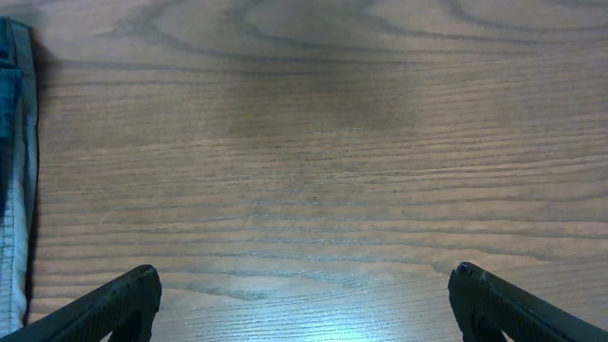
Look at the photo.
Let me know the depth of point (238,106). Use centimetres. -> 27.7 centimetres
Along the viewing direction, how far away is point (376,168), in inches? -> 10.8 inches
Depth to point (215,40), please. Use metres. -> 0.282 metres
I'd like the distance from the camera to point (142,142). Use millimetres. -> 271 millimetres
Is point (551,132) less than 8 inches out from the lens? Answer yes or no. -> no
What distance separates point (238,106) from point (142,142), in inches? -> 3.5 inches
